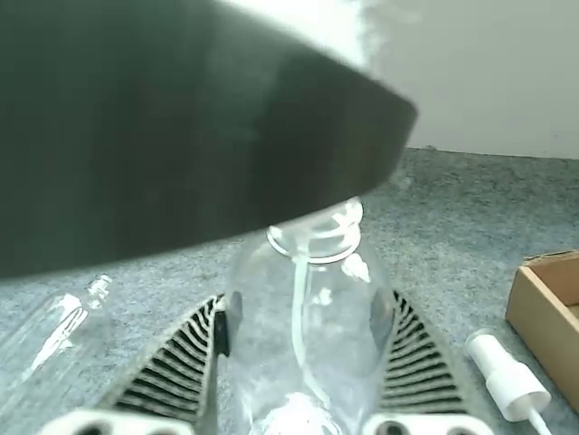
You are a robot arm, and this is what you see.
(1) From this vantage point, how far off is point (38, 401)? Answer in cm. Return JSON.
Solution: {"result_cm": 21.8}
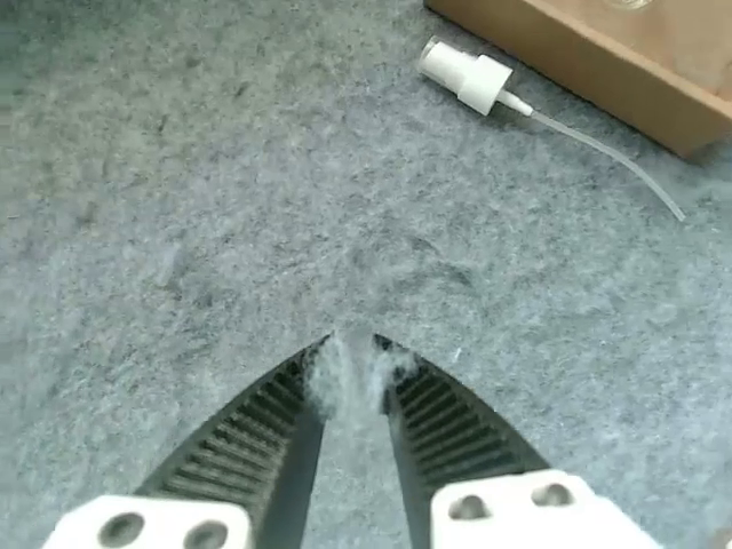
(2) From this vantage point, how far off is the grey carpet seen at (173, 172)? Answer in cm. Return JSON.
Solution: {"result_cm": 24.9}
